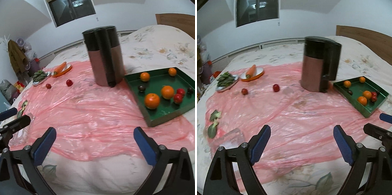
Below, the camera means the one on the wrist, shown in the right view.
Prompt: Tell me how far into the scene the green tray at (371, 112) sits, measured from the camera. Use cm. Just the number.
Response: 23.5

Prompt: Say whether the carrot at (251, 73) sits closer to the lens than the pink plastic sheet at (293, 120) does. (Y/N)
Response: N.

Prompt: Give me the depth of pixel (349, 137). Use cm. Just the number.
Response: 7.7

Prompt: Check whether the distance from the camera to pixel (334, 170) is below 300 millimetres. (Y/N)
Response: Y.

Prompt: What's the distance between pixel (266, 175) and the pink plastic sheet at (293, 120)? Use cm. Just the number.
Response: 17.7

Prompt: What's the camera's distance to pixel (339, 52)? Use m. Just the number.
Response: 0.247

